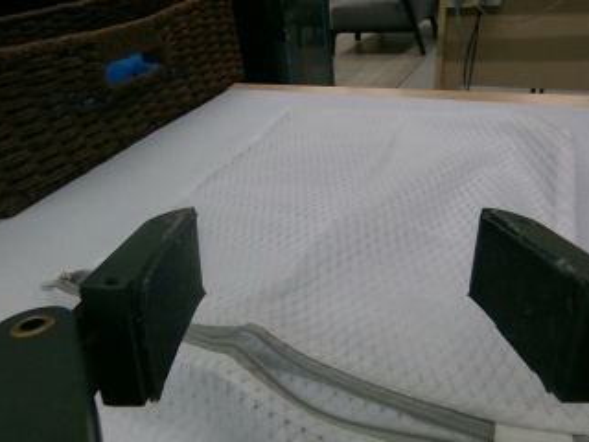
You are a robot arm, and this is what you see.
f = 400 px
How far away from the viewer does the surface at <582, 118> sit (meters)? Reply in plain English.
Somewhere near 0.343 m.
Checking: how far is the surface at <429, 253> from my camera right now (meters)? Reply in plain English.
That's 0.224 m.
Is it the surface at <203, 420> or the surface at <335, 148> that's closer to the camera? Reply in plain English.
The surface at <203, 420>.
